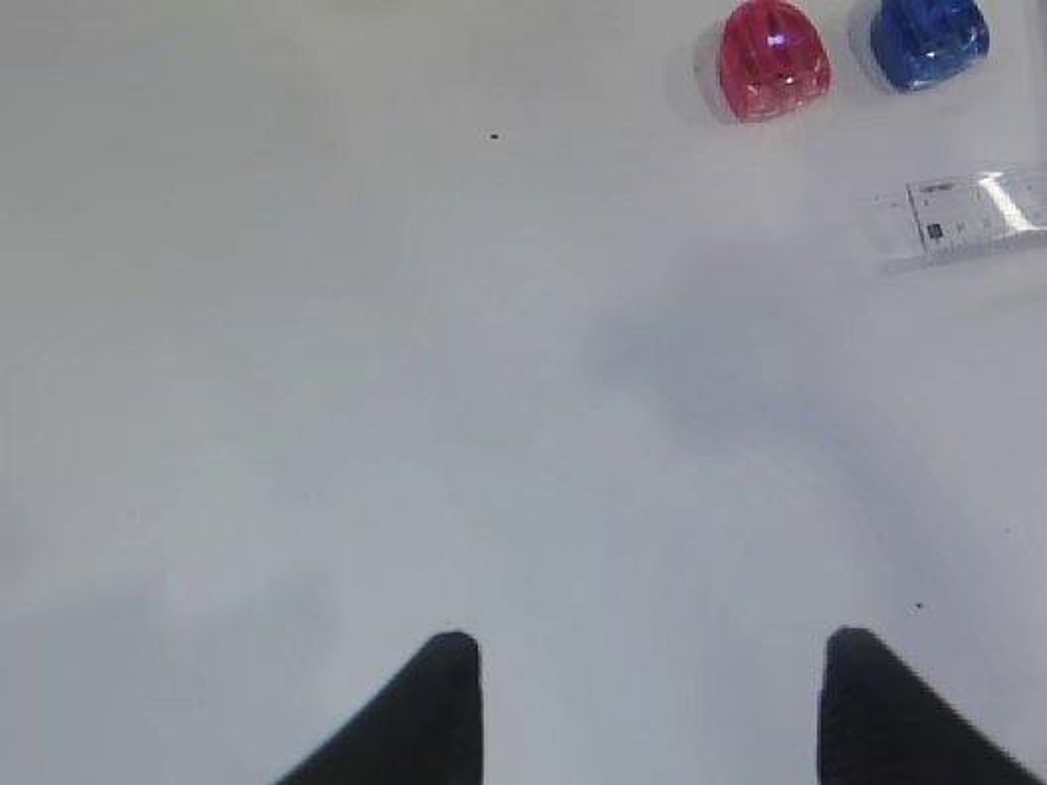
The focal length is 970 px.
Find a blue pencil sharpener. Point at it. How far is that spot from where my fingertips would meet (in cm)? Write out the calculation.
Where the fingertips would meet: at (654, 700), depth: about 12.0 cm
Blue pencil sharpener: at (927, 40), depth: about 35.8 cm
Forward = object depth - fingertip depth = 35.8 - 12.0 = 23.8 cm
Right of the fingertips: about 10.4 cm
Down from the fingertips: about -17.9 cm
Straight-line distance = sqrt(forward^2 + right^2 + down^2) = sqrt(23.8^2 + 10.4^2 + (-17.9)^2) = 31.5 cm
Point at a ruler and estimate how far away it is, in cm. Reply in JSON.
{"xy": [944, 219], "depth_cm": 34.4}
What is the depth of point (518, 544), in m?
0.328
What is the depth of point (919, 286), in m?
0.353
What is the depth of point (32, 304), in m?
0.341
